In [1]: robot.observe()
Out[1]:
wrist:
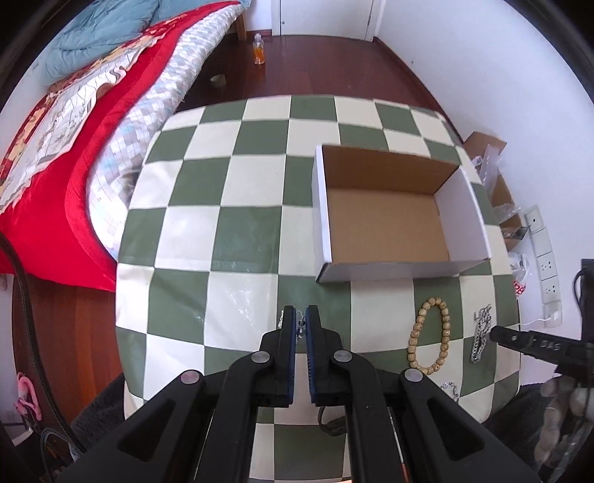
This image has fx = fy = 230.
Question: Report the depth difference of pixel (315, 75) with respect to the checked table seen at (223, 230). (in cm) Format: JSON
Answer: {"answer_cm": 80.5}

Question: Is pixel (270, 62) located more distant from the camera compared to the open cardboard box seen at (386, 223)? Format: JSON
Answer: {"answer": true}

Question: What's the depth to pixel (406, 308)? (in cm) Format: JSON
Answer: {"answer_cm": 22.4}

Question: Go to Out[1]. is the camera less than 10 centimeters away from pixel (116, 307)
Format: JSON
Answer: {"answer": false}

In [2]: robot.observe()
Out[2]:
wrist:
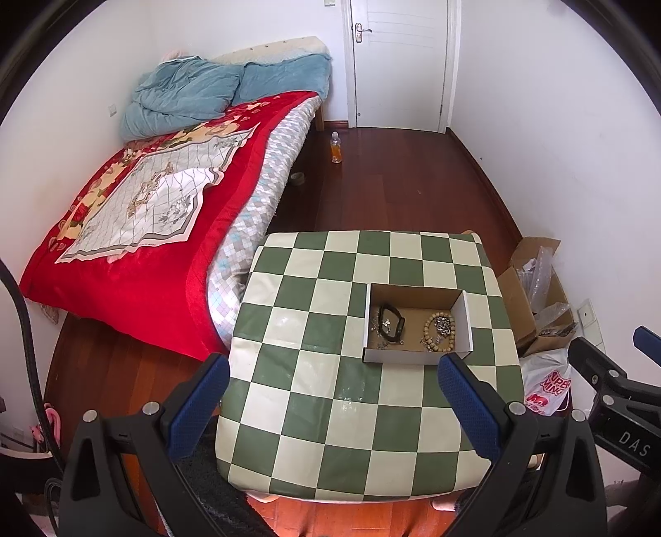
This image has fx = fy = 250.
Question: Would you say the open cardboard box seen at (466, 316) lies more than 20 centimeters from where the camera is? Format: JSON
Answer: {"answer": true}

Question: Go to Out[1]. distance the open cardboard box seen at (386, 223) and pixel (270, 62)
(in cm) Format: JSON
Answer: {"answer_cm": 151.5}

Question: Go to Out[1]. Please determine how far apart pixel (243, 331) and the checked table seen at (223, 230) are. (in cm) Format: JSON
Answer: {"answer_cm": 11.2}

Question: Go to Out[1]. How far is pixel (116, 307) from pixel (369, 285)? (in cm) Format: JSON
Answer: {"answer_cm": 30.5}

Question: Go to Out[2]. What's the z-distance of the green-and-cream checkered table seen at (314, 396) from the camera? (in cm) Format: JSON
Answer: {"answer_cm": 39.4}

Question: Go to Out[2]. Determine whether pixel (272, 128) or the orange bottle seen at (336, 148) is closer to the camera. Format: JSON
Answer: {"answer": "pixel (272, 128)"}

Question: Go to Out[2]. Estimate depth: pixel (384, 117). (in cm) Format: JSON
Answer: {"answer_cm": 193.4}

